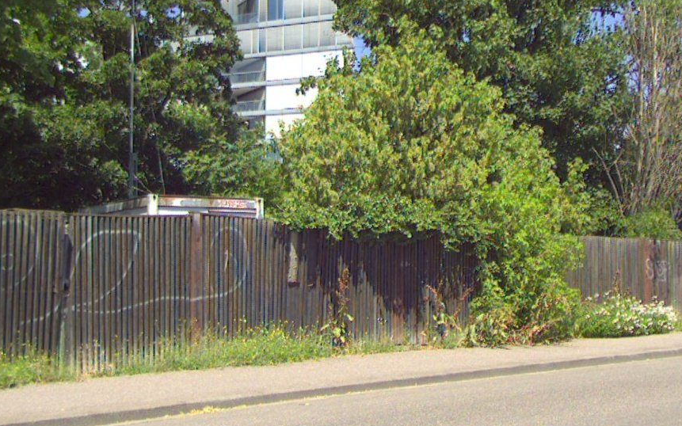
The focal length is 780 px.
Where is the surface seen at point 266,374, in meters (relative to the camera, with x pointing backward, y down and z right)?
(-9.46, 1.91, -0.92)

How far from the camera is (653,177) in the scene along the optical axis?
21.5m

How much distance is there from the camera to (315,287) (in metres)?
12.3

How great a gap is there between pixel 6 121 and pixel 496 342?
65.8 ft

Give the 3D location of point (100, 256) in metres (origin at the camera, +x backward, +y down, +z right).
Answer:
(-10.02, 0.54, -3.16)

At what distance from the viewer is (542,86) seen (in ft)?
68.9

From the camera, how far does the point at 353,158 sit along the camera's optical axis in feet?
59.1

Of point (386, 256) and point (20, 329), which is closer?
point (20, 329)

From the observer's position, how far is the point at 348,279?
12.9 meters

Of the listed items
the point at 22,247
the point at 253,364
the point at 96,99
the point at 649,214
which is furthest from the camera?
the point at 96,99

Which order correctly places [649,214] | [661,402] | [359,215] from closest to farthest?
[661,402] → [359,215] → [649,214]

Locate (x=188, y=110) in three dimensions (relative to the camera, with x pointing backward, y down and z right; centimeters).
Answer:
(-3620, -460, -714)

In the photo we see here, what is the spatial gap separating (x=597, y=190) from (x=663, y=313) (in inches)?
189

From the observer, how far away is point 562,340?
1406cm

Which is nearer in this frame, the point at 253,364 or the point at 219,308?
the point at 253,364

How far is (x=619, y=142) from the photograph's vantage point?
22.4m

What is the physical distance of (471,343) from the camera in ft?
43.4

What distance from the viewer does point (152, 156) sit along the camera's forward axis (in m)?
35.6

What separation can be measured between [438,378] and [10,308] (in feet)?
17.8

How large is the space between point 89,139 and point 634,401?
71.8 ft

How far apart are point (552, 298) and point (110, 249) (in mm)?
8145

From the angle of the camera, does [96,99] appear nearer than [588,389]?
No

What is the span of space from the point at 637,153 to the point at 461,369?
1235 centimetres
